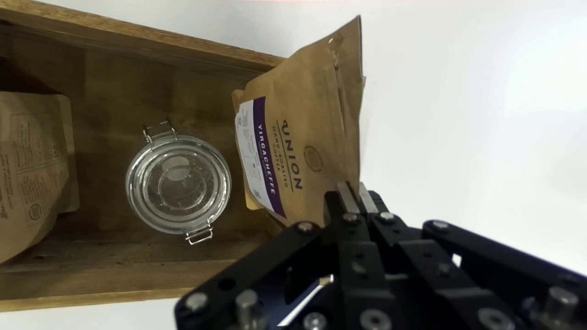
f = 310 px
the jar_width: 93 mm
